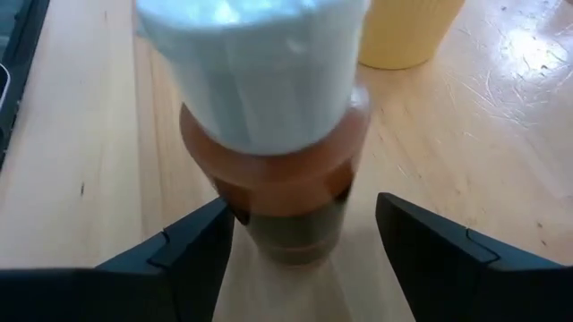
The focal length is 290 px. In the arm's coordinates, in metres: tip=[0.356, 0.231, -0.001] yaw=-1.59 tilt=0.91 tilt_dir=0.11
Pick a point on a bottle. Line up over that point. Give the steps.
Bottle: at (268, 142)
Spot straight below the gripper: (315, 217)
Offset right in the picture ≈ -0.003 m
Offset up in the picture ≈ -0.014 m, ignoring height (the point only appears above the landing spot because of the viewpoint)
Picture right, in the arm's axes = (cos(yaw), sin(yaw)) = (cos(-1.59), sin(-1.59)) = (-0.019, -1.000)
Picture up, in the arm's axes = (-sin(yaw), cos(yaw)) = (1.000, -0.019)
Move = offset right · picture right + offset up · picture up = -0.003 · (-0.019, -1.000) + (-0.014) · (1.000, -0.019) = (-0.014, 0.003) m
Goal = tip + move = (0.356, 0.231) + (-0.014, 0.003) = (0.342, 0.234) m
Length of the move = √((-0.014)² + 0.003²) = 0.014 m
Lined up before moving (within 0.02 m)? 0.014 < 0.02, so yes
